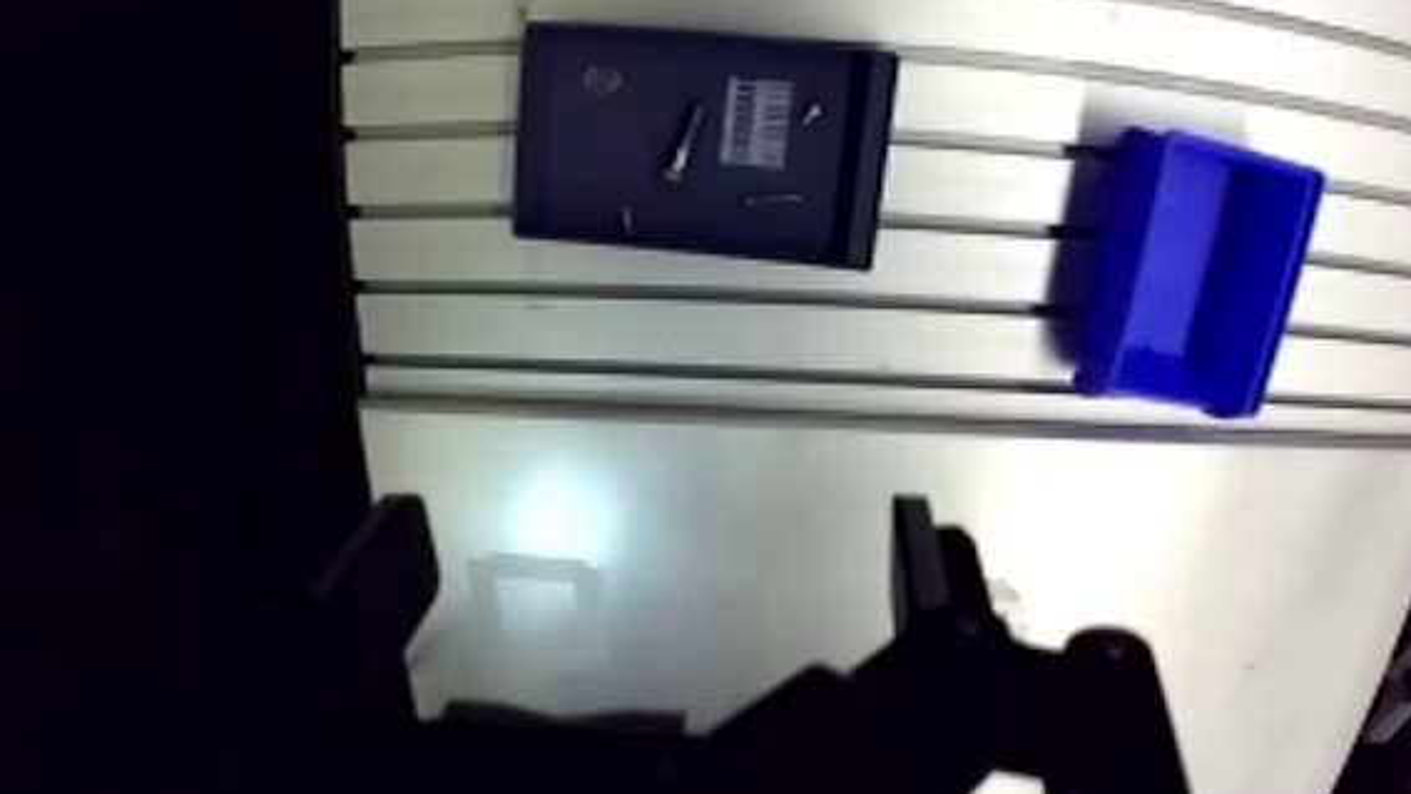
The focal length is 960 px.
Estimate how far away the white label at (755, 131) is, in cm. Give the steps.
Physical size ≈ 4.9 cm
Edge pixels: (752, 165), (761, 81)
Apparent size = √((761 - 752)² + (165 - 81)²) = 84 px
Distance from the camera = focal length · physical size / apparent size = 960 · 4.9 / 84 = 56.0 cm
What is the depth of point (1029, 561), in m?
0.632
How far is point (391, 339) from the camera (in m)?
0.578
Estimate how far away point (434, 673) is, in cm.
66.6
